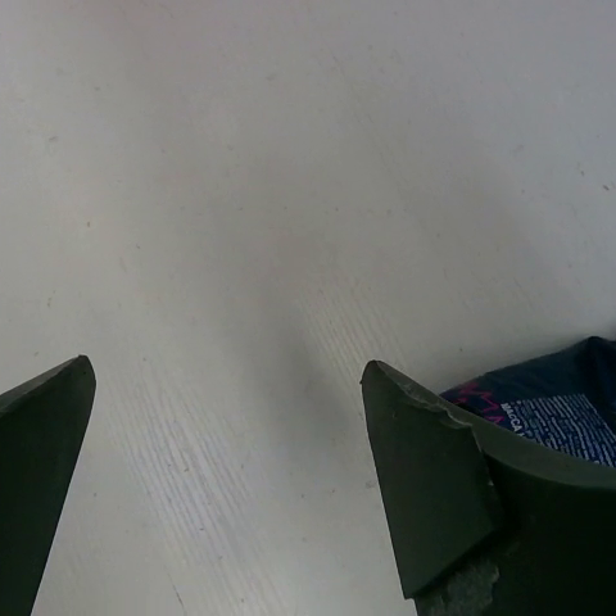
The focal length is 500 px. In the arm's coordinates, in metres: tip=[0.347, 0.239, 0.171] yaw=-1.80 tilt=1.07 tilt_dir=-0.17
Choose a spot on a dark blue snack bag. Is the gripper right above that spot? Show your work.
Dark blue snack bag: at (583, 401)
Going straight down, the gripper lands at: (266, 388)
Error right in the image ~ 0.147 m
Error up in the image ~ -0.008 m
Image right, in the arm's axes = (cos(yaw), sin(yaw)) = (cos(-1.80), sin(-1.80)) = (-0.227, -0.974)
Image up, in the arm's axes = (-sin(yaw), cos(yaw)) = (0.974, -0.227)
Move = error right * image right + error up * image up = 0.147 * (-0.227, -0.974) + (-0.008) * (0.974, -0.227) = (-0.041, -0.141) m
Goal = tip + move = (0.347, 0.239) + (-0.041, -0.141) = (0.306, 0.098) m
Distance to move = sqrt((-0.041)**2 + (-0.141)**2) = 0.147 m
Lined up (within 0.02 m)? 0.147 >= 0.02, so no
